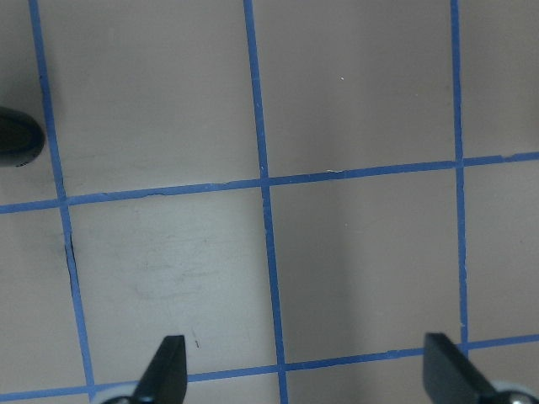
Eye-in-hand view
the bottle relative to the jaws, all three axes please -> Left: 276 mm, up: 104 mm, forward: 261 mm
